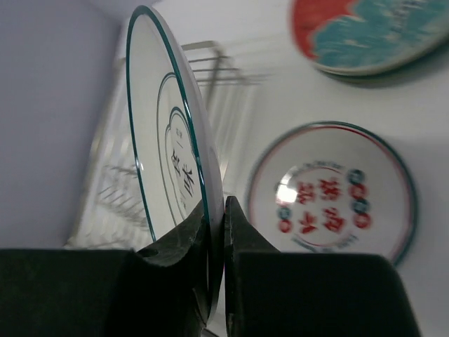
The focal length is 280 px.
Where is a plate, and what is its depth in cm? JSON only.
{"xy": [332, 189], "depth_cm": 33.8}
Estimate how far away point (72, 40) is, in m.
0.789
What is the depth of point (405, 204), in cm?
27.7
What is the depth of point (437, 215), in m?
0.276
